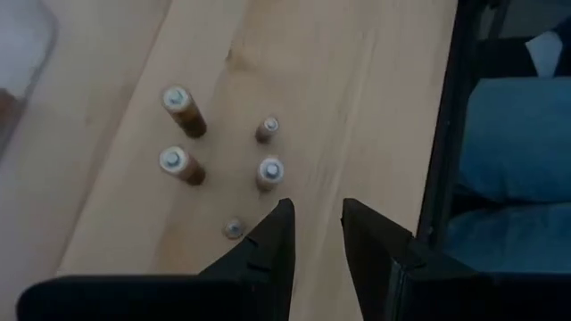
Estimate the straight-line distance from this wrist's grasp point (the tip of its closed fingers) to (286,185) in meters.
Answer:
0.071

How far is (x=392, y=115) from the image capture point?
7.72 inches

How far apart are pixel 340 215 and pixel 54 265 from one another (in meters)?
0.164

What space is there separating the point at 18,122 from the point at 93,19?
3.04 inches

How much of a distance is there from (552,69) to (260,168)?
243 millimetres

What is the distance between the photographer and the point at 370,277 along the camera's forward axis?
0.077 meters

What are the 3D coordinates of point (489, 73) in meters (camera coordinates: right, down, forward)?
(0.150, -0.066, 0.212)

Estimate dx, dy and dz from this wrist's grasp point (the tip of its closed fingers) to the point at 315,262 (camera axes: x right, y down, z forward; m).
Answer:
(0.007, 0.041, 0.064)

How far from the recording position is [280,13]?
0.199 m

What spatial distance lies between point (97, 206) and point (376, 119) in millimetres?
180

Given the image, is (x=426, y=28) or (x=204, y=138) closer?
(x=204, y=138)

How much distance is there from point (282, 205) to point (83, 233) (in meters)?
0.130

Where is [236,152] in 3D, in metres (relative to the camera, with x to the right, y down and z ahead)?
(-0.031, -0.007, 0.179)

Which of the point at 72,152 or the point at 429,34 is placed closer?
the point at 72,152

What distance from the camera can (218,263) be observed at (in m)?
0.062

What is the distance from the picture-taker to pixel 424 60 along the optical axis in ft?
0.678

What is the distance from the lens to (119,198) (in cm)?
16.6

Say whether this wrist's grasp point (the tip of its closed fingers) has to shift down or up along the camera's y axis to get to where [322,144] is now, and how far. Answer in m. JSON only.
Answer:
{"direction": "up", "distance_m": 0.031}

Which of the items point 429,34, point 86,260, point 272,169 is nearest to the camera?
point 272,169

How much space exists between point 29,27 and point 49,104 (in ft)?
0.170

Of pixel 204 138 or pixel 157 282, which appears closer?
pixel 157 282

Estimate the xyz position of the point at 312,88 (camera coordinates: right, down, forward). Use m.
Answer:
(0.017, -0.049, 0.192)

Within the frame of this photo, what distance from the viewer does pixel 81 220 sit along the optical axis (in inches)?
6.37

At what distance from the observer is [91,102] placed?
173mm

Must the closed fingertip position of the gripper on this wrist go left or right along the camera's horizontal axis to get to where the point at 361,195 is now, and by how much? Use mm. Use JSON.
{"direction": "right", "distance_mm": 37}

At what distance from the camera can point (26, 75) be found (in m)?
0.171

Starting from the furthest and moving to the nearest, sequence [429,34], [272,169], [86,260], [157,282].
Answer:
1. [429,34]
2. [86,260]
3. [272,169]
4. [157,282]
